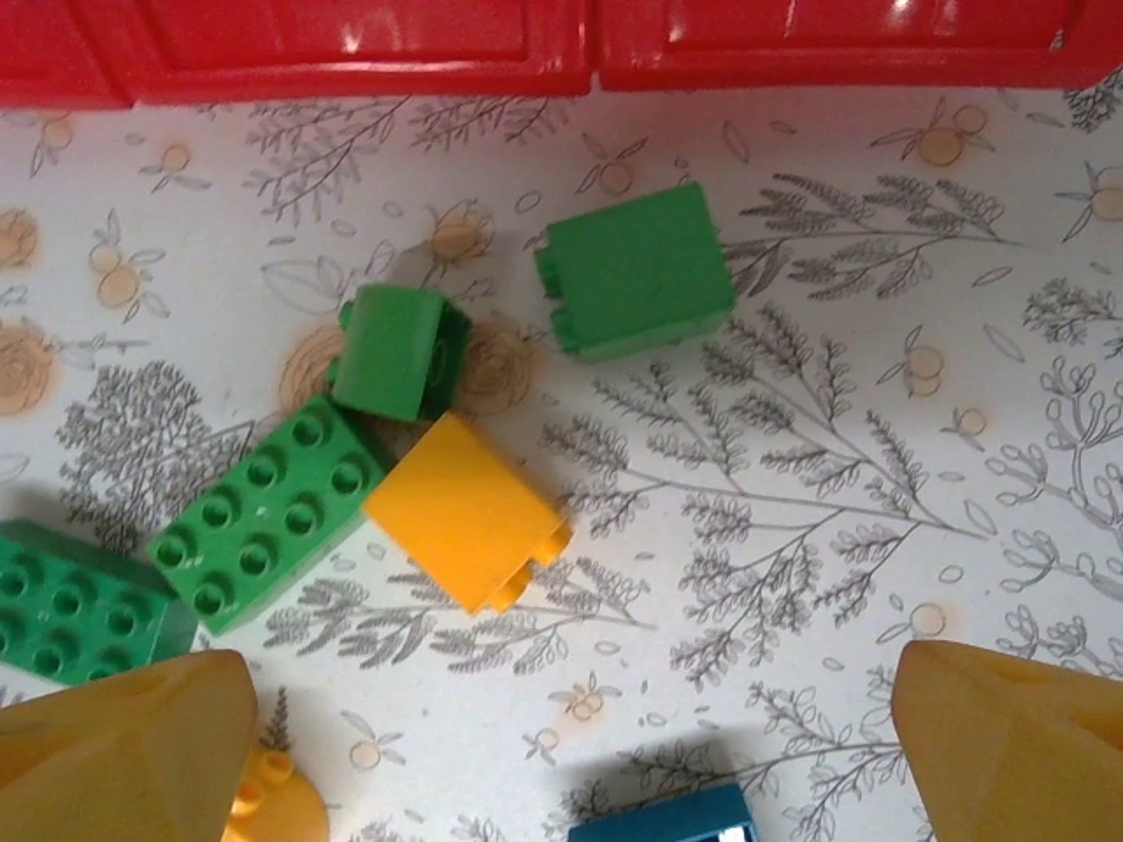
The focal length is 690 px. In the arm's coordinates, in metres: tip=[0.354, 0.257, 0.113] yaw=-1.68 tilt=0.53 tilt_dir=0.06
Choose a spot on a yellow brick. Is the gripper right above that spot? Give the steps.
Yellow brick: pixel (465, 509)
Going straight down, the gripper lands at: (606, 576)
Gap right in the image ≈ -0.031 m
Gap up in the image ≈ 0.021 m
Image right, in the arm's axes = (cos(yaw), sin(yaw)) = (cos(-1.68), sin(-1.68)) = (-0.109, -0.994)
Image up, in the arm's axes = (-sin(yaw), cos(yaw)) = (0.994, -0.109)
Move = gap right * image right + gap up * image up = -0.031 * (-0.109, -0.994) + 0.021 * (0.994, -0.109) = (0.024, 0.029) m
Target = tip + move = (0.354, 0.257) + (0.024, 0.029) = (0.378, 0.286) m
Distance to move = sqrt(0.024^2 + 0.029^2) = 0.038 m
Lined up (within 0.02 m)? 0.038 >= 0.02, so no
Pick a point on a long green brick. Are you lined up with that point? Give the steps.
Long green brick: pixel (272, 509)
Going straight down, the gripper lands at: (606, 576)
Gap right in the image ≈ -0.086 m
Gap up in the image ≈ 0.021 m
Image right, in the arm's axes = (cos(yaw), sin(yaw)) = (cos(-1.68), sin(-1.68)) = (-0.109, -0.994)
Image up, in the arm's axes = (-sin(yaw), cos(yaw)) = (0.994, -0.109)
Move = gap right * image right + gap up * image up = -0.086 * (-0.109, -0.994) + 0.021 * (0.994, -0.109) = (0.030, 0.083) m
Target = tip + move = (0.354, 0.257) + (0.030, 0.083) = (0.384, 0.340) m
Distance to move = sqrt(0.030^2 + 0.083^2) = 0.088 m
Lined up (within 0.02 m)? 0.088 >= 0.02, so no
